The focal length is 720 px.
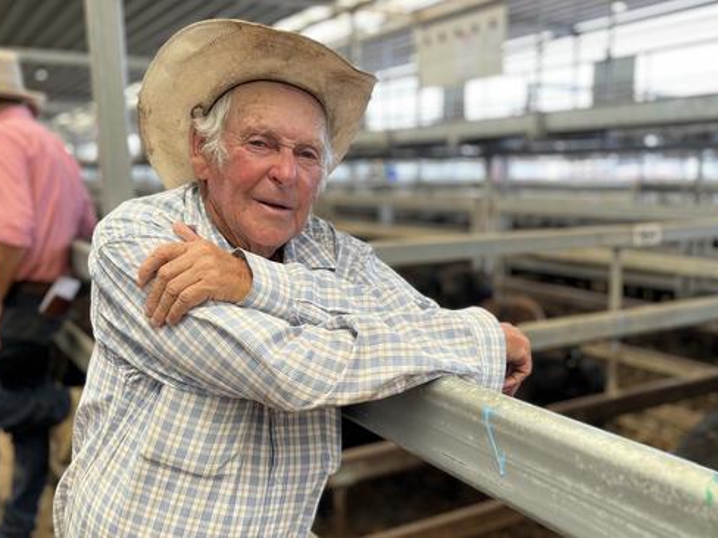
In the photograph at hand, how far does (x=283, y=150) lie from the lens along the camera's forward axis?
50.4 inches

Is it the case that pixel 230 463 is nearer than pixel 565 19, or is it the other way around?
pixel 230 463

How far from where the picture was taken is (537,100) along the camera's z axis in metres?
6.91

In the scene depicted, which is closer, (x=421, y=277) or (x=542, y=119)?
(x=542, y=119)

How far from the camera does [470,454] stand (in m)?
0.90

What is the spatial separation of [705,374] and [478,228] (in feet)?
10.8

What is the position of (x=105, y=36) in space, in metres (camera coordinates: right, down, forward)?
(-0.79, -0.73, 2.30)

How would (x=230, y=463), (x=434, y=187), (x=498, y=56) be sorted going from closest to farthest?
1. (x=230, y=463)
2. (x=498, y=56)
3. (x=434, y=187)

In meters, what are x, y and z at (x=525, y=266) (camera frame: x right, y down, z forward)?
(1.80, -0.02, 7.72)

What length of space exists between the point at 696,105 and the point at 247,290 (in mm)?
3369

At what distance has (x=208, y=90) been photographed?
1.39 m

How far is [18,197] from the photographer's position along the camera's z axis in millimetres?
2397

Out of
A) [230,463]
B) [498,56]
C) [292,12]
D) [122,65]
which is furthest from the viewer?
[292,12]

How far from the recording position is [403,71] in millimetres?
10778

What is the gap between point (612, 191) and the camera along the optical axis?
12.6 m

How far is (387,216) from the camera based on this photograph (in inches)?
353

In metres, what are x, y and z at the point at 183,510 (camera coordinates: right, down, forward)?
(-0.26, 0.36, 1.10)

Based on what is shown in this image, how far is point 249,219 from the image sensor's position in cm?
128

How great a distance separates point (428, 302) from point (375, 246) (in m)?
1.09

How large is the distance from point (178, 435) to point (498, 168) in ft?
31.8

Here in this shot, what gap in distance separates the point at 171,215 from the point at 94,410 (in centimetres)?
36

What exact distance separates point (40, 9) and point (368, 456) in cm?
715
